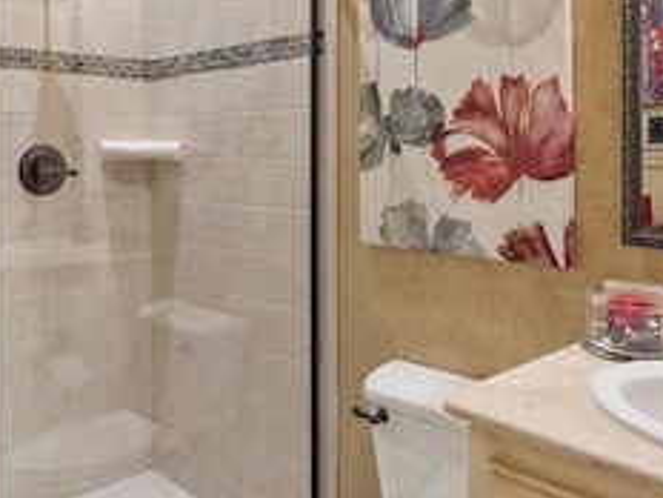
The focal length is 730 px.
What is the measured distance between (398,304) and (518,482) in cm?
84

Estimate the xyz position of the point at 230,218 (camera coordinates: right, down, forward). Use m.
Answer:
(-0.33, -0.11, 2.31)

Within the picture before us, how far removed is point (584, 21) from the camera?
4.89 feet

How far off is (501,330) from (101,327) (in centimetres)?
134

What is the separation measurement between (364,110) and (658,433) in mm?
1099

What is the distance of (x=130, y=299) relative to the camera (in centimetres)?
247

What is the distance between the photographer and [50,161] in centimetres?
220

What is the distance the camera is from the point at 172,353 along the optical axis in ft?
8.21

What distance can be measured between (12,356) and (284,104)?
3.53ft

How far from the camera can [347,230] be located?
202cm

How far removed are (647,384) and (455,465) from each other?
50cm

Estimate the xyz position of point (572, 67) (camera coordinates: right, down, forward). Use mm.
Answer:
(495, -386, 1508)

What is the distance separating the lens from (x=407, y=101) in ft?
5.86

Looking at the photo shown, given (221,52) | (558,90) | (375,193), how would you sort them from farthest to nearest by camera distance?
(221,52)
(375,193)
(558,90)

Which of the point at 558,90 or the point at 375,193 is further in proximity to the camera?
the point at 375,193

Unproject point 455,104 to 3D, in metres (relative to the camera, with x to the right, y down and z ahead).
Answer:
(0.28, -0.35, 1.69)

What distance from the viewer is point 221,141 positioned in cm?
229

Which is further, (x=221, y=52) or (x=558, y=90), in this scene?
(x=221, y=52)

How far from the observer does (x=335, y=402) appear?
83.0 inches

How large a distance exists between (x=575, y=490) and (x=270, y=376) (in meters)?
1.31

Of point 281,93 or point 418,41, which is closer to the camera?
point 418,41

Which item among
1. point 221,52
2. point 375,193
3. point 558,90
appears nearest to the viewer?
point 558,90

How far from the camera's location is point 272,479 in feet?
7.52
